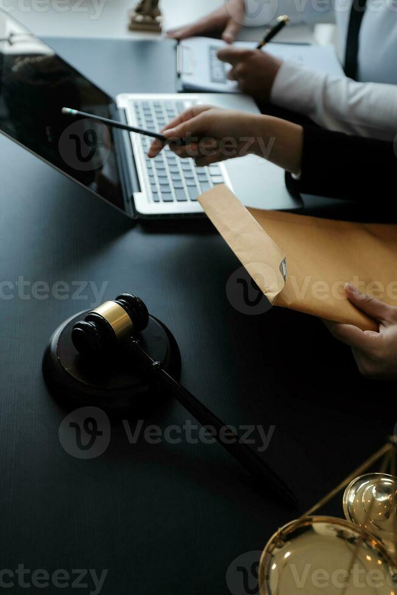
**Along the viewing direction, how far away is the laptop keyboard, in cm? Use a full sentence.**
The camera is separated from the laptop keyboard by 102.1 cm.

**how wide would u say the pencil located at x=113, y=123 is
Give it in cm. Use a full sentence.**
The pencil located at x=113, y=123 has a width of 0.8 cm.

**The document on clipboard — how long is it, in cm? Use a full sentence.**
Based on the photo, the length of the document on clipboard is estimated at 23.4 cm.

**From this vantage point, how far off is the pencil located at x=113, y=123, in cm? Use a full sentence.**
The estimated depth of the pencil located at x=113, y=123 from the camera is 91.9 cm.

